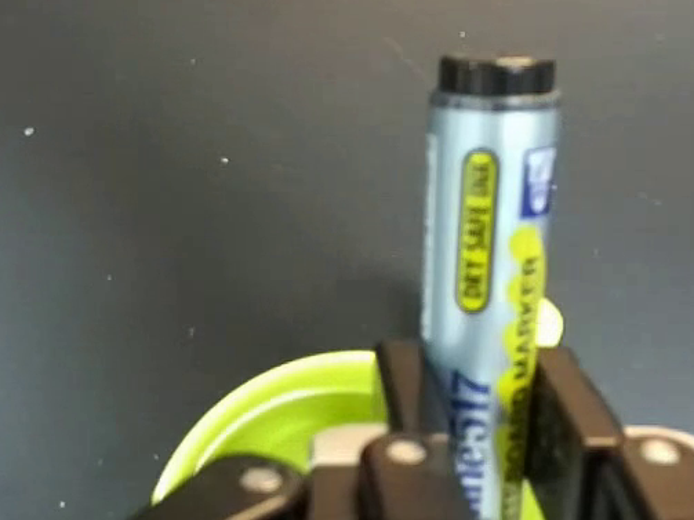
- point [344, 162] camera depth: 311 mm.
- camera-to-point [215, 36] distance: 315 mm.
- point [61, 117] z distance from camera: 303 mm.
- distance from camera to point [311, 69]: 316 mm.
